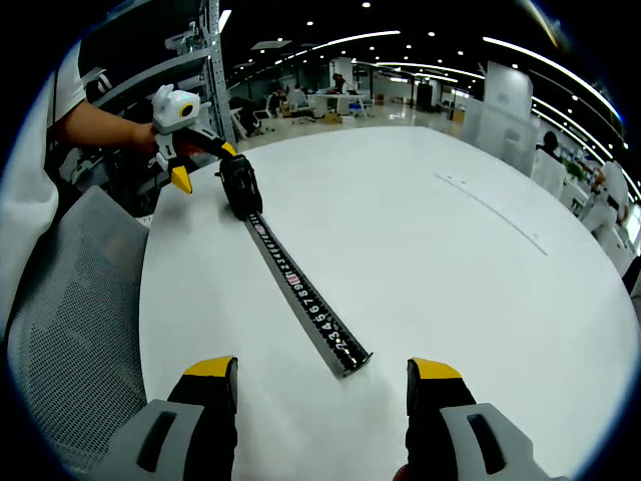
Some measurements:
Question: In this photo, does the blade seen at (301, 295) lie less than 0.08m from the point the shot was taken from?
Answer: No.

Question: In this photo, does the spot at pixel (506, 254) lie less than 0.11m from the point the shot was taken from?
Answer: No.

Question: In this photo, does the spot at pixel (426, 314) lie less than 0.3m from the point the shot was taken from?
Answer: Yes.

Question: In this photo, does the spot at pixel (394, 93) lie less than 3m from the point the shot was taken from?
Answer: No.

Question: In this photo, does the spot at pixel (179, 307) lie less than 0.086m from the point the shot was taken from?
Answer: No.

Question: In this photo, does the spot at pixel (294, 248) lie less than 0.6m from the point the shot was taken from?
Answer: Yes.

